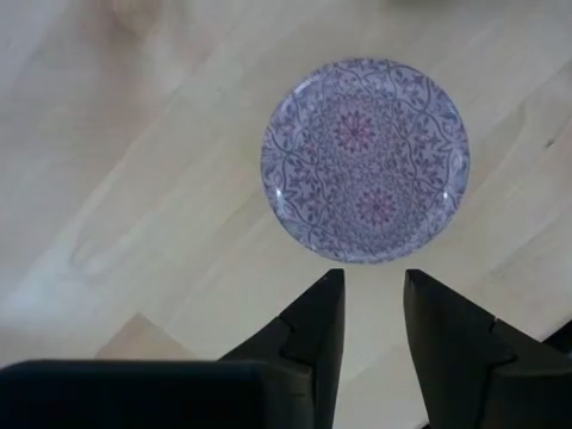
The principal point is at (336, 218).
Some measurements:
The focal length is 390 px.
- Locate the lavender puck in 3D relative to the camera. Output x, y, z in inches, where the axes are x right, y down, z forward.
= (0.3, -0.7, 4.6)
